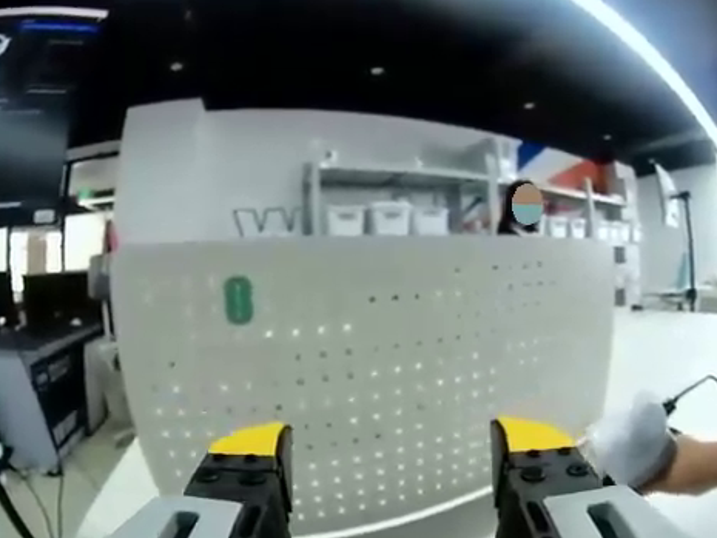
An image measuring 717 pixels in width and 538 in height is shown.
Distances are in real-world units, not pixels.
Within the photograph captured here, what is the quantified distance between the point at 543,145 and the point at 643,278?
2610mm

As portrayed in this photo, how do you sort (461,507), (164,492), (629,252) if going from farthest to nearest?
(629,252) → (461,507) → (164,492)

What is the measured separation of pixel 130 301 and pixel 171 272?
56mm

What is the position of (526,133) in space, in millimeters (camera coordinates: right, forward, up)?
(1913, 3198, 1586)

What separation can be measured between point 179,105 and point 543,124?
371.9 centimetres

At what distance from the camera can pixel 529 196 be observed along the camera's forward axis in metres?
1.47

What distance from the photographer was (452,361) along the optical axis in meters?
0.35

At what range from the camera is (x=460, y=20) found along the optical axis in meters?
1.76

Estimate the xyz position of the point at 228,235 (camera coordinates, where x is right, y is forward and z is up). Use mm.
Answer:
(-1089, 2592, 282)

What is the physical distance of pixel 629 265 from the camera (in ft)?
10.92

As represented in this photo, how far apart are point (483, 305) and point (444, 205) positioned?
9.211 feet

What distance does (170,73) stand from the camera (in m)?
1.97

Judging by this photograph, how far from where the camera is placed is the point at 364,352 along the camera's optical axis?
0.32m

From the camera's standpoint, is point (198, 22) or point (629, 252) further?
point (629, 252)

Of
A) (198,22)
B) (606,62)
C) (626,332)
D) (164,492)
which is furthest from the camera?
(606,62)

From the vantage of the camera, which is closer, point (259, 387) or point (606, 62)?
point (259, 387)

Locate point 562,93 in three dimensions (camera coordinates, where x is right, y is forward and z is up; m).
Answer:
(1.968, 2.433, 1.761)

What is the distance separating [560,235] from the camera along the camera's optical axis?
2922mm

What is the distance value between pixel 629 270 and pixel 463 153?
2.87 metres

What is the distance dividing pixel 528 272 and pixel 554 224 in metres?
3.14

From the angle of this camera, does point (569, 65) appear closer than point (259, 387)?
No

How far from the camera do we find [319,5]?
1.64 metres

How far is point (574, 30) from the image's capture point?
160.7 cm
